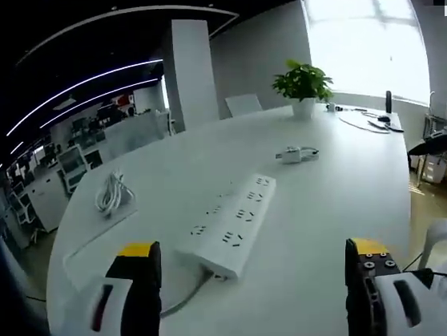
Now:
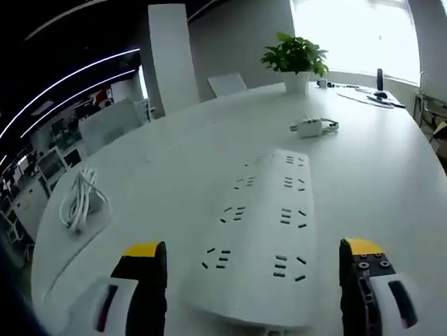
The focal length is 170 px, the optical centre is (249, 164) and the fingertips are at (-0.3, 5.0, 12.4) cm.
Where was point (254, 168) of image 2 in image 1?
[235, 185]
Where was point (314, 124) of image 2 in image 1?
[294, 154]
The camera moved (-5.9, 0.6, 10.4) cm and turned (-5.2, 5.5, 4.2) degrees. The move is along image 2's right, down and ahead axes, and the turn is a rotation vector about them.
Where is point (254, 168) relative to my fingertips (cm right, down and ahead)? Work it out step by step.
Match in image 1: (235, 185)
Lens distortion: small
Without the rotation = (235, 185) rotated by (5.2, -5.5, -4.2) degrees = (220, 171)
Disparity in x = 220 − 254 = -34 px
Pixels from centre = 220 − 249 = -29 px
Depth = (focal length × move right − pixels from centre × move ahead) / disparity = (170 × (-5.9) − (-29) × 10.4) / (-34) = (-1003 − (-301.6)) / (-34) = -701.4 / (-34) = 20.6 cm
Right of the camera = (x − centre x) × depth / focal length = (254 − 249) × 20.6 / 170 = 0.6 cm
Down from the camera = (y − centre y) × depth / focal length = (168 − 164) × 20.6 / 170 = 0.5 cm
From the fingertips = (right, down, depth) − fingertips = (0.6, 0.5, 20.6) − (-0.3, 5.0, 12.4) = (0.9, -4.5, 8.2) cm
Between the fingers? no
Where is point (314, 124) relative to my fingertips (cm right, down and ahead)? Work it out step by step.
Match in image 1: (294, 154)
Lens distortion: too large to triangulate
Depth by eye ≈ 31.0 cm
Right of the camera ≈ 12.7 cm
Down from the camera ≈ -7.8 cm
From the fingertips = (right, down, depth) − fingertips = (12.7, -7.8, 31.0) − (-0.3, 5.0, 12.4) = (13.0, -12.8, 18.6) cm
Between the fingers? no
